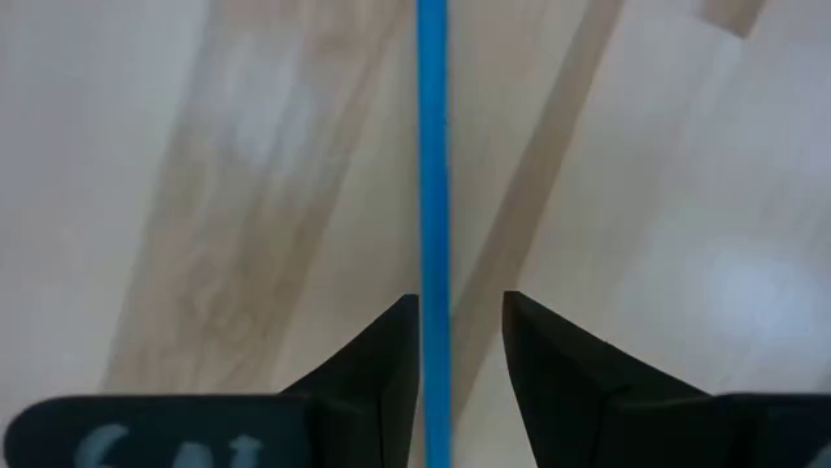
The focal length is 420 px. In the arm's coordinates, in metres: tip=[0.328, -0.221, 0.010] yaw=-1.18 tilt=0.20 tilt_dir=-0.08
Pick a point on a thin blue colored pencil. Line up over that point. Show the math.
Thin blue colored pencil: at (431, 195)
Where the gripper would land: (451, 298)
Gap right in the picture ≈ -0.006 m
Gap up in the picture ≈ 0.030 m
Picture right, in the arm's axes = (cos(yaw), sin(yaw)) = (cos(-1.18), sin(-1.18)) = (0.381, -0.925)
Picture up, in the arm's axes = (-sin(yaw), cos(yaw)) = (0.925, 0.381)
Move = gap right · picture right + gap up · picture up = -0.006 · (0.381, -0.925) + 0.030 · (0.925, 0.381) = (0.025, 0.017) m
Target = tip + move = (0.328, -0.221) + (0.025, 0.017) = (0.353, -0.204) m
Distance to move = √(0.025² + 0.017²) = 0.030 m
Lined up before the move (within 0.02 m)? 0.030 ≥ 0.02, so no
